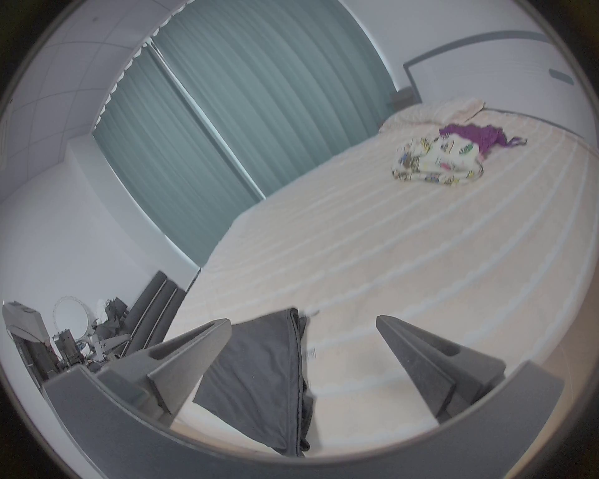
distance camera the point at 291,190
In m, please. 1.123m
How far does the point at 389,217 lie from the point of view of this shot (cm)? 37.3cm
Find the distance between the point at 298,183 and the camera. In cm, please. 119.2cm
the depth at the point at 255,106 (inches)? 47.3in
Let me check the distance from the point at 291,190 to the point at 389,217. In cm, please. 85.3cm
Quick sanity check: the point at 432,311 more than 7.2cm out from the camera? yes
